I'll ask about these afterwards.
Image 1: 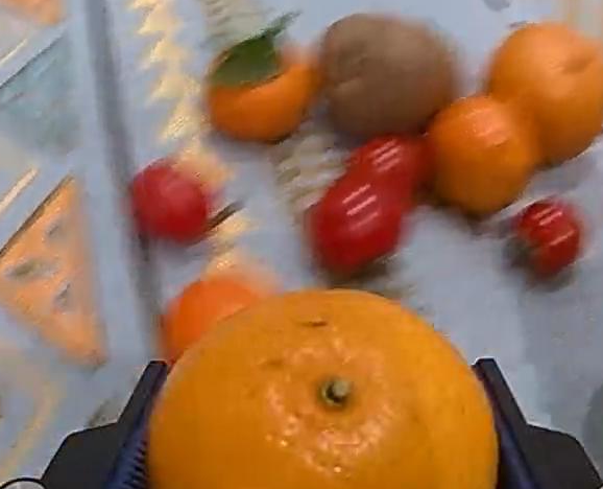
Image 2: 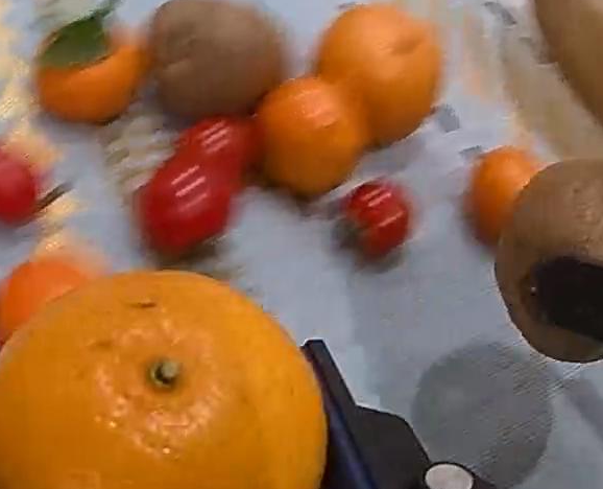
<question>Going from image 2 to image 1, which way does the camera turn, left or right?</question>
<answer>Left.</answer>
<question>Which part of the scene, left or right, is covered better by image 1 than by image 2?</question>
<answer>Left.</answer>
